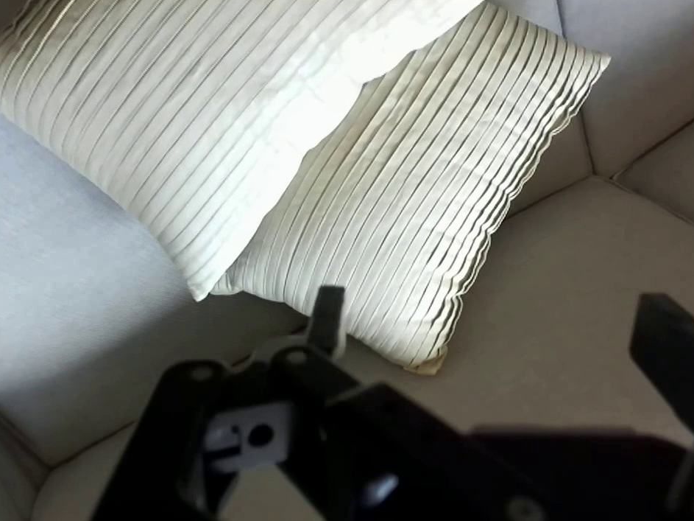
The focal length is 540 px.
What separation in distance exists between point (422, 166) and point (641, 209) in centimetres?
41.9

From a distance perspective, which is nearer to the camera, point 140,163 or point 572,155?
point 140,163

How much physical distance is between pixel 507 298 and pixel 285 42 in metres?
0.41

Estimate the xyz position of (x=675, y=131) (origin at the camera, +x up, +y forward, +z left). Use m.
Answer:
(0.217, 0.880, -0.553)

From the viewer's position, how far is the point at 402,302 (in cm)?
54.8

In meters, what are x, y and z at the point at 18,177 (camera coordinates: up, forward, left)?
(0.083, 0.561, 0.328)

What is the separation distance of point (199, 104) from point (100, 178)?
0.347 feet

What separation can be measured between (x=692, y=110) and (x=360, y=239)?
0.70 m

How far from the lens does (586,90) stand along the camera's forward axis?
632mm

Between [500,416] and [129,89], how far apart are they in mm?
461

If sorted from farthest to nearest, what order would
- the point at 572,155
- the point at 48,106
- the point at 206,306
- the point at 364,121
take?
the point at 572,155, the point at 206,306, the point at 364,121, the point at 48,106

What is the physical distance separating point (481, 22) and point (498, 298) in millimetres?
330

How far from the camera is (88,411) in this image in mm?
669

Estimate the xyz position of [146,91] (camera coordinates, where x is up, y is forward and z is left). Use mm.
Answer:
(137, 447, 161)

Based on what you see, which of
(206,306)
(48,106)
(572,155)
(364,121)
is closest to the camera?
(48,106)

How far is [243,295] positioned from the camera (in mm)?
687

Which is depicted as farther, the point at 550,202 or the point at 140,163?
the point at 550,202

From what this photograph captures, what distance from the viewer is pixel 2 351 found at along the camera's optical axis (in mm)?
616

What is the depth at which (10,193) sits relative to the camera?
1.852 feet

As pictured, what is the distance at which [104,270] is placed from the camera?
24.47 inches

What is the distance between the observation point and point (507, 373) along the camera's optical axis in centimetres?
58.3

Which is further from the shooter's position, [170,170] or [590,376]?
[590,376]

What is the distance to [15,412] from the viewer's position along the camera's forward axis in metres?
0.65
